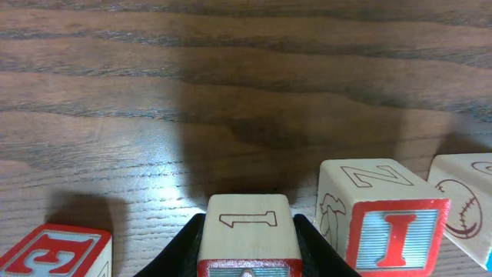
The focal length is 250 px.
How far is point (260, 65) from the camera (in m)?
0.088
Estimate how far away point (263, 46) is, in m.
0.086
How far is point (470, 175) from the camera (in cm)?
8.5
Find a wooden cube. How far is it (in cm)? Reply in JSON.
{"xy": [381, 211], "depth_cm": 7.2}
